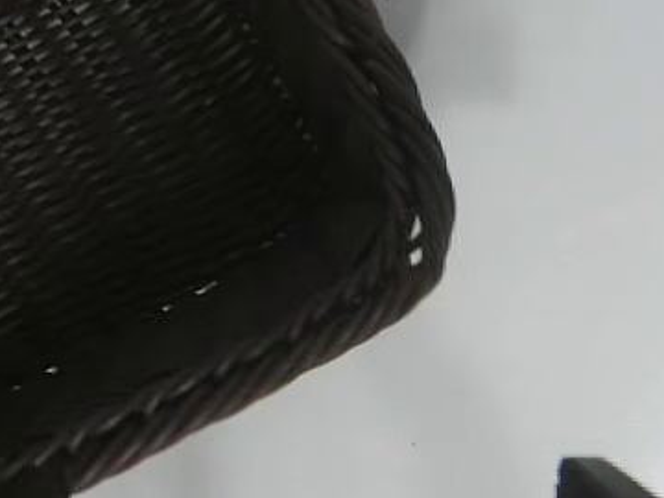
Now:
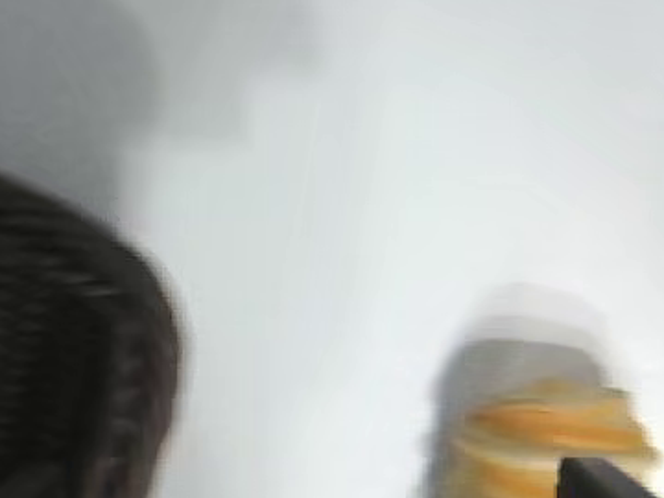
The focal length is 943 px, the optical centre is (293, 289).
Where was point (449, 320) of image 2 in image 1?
out of view
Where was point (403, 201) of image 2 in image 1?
out of view
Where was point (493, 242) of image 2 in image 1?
out of view
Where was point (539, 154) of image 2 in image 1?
out of view
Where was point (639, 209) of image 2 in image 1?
out of view
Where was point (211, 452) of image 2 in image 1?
out of view
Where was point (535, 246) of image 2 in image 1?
out of view
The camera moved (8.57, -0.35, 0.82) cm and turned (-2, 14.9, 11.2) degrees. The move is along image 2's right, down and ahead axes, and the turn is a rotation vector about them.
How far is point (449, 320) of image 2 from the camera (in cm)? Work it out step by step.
In image 1: out of view, so can't triangulate
Estimated depth ≈ 33.5 cm
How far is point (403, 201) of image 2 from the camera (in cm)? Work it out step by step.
In image 1: out of view, so can't triangulate
Estimated depth ≈ 33.3 cm
